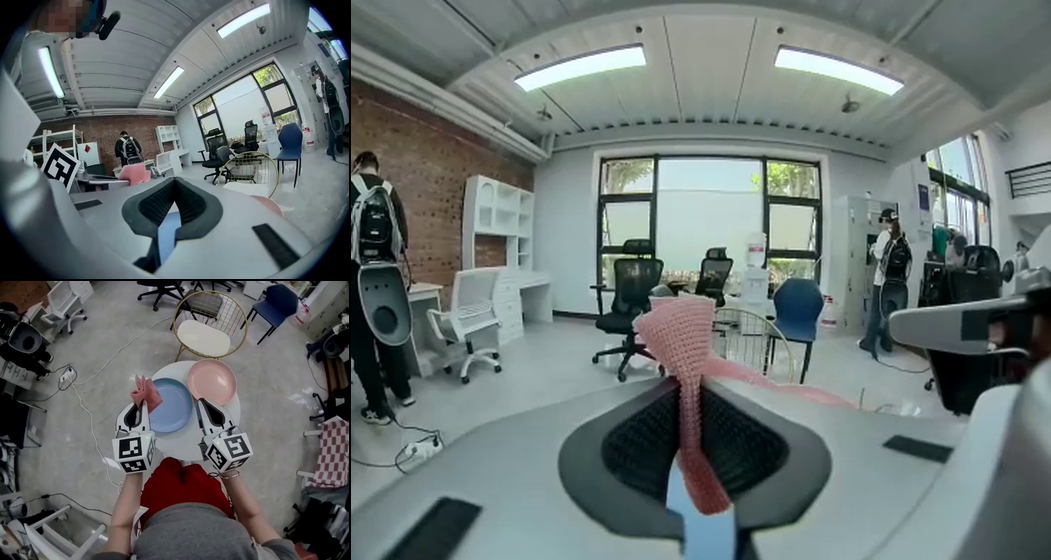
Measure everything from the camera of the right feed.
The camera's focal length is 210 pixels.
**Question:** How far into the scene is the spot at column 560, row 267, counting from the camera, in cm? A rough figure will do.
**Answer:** 286 centimetres

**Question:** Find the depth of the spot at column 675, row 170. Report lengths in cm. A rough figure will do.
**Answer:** 303 centimetres

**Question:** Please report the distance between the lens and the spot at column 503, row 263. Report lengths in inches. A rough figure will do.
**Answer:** 88 inches

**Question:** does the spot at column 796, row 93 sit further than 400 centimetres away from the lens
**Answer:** No

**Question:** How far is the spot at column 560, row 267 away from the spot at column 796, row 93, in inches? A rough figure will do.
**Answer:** 153 inches

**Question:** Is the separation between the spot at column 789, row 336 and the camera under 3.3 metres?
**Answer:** Yes

